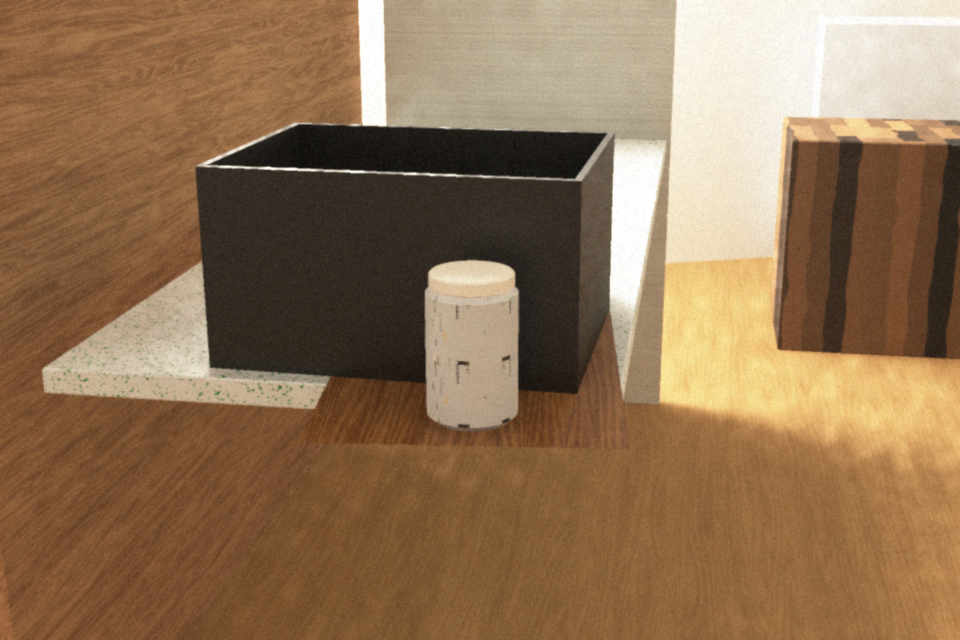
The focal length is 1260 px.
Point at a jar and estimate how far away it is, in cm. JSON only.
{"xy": [471, 345], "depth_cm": 115.6}
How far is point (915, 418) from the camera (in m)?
2.86
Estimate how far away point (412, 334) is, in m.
1.30
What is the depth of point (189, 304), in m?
1.59
